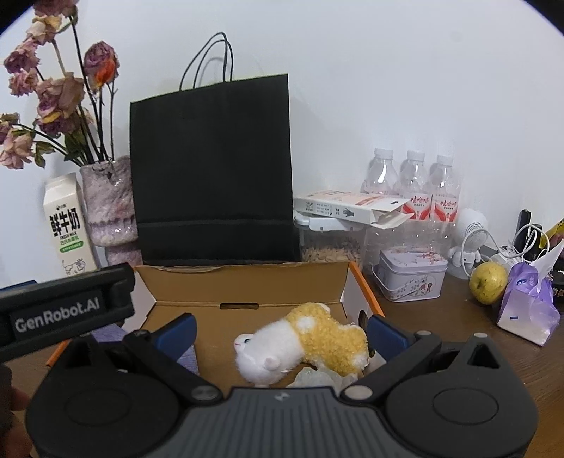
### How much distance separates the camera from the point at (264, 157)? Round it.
32cm.

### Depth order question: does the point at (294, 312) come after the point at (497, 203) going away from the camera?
nope

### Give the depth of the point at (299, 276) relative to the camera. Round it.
Somewhere near 36cm.

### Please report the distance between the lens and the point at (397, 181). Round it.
It's roughly 41cm from the lens.

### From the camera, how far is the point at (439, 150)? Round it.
Roughly 40cm.

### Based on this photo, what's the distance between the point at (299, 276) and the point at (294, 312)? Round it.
Close to 9cm.

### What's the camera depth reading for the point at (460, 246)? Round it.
Looks like 41cm.

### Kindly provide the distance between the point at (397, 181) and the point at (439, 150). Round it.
It comes to 12cm.

